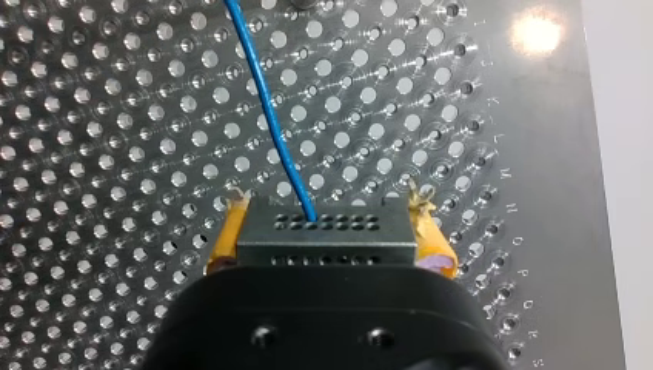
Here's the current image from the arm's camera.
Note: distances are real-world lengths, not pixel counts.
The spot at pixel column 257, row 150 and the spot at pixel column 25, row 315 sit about 7.9 inches from each other.
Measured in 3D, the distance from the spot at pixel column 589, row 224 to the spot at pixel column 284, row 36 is 7.8 inches.
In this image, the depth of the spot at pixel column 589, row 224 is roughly 10.2 inches.
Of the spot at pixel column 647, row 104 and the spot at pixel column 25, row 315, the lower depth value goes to the spot at pixel column 647, row 104.
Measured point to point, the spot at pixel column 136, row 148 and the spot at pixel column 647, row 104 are 11.4 inches apart.
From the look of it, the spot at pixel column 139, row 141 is 10.8 inches from the camera.
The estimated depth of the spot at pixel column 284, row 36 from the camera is 9.8 inches.
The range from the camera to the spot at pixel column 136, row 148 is 10.9 inches.
